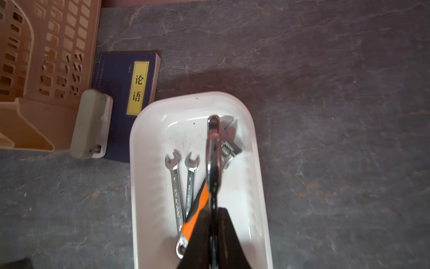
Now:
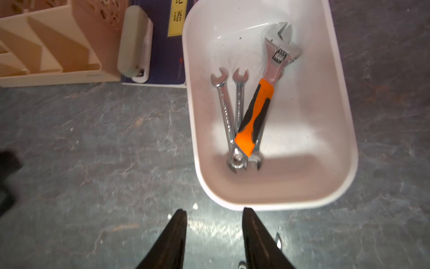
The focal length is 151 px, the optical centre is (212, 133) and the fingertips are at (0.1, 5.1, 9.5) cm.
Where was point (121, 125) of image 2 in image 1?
[78, 195]
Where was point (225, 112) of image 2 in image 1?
[175, 197]
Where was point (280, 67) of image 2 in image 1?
[225, 161]
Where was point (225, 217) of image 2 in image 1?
out of view
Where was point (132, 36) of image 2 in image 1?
[87, 121]
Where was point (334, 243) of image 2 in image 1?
out of view
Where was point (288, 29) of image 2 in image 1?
[234, 124]
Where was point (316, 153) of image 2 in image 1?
[255, 244]
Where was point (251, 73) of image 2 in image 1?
[202, 159]
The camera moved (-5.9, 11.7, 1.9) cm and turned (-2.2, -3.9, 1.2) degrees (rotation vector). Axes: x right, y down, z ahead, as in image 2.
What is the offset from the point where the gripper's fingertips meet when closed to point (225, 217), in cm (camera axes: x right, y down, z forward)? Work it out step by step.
Same point in image 1: out of view, so can't triangulate
Depth ≈ 23.2 cm
Right of the camera ≈ 2.1 cm
Down from the camera ≈ 12.1 cm
Offset = (right, down, depth) - fingertips = (2.1, 12.1, 23.2) - (0.1, 5.1, 9.5) = (2.0, 7.0, 13.7) cm
Between the fingers? no
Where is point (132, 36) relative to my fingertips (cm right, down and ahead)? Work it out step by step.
Same point in image 1: (87, 121)
Lens distortion: small
Corrected for the turn = (87, 121) rotated by (2.2, 3.9, -1.2) degrees = (103, 118)
Disparity in y = 118 - 36 = 82 px
Pixels from centre = 118 - 133 = -15 px
Depth = (focal length × move down - pixels from centre × move ahead) / disparity = (151 × 11.7 - (-15) × 1.9) / 82 = (1766.7 - (-28.5)) / 82 = 1795.2 / 82 = 21.9 cm
Right of the camera ≈ -11.6 cm
Down from the camera ≈ -13.0 cm
Offset = (right, down, depth) - fingertips = (-11.6, -13.0, 21.9) - (0.1, 5.1, 9.5) = (-11.7, -18.1, 12.4) cm
Between the fingers? no
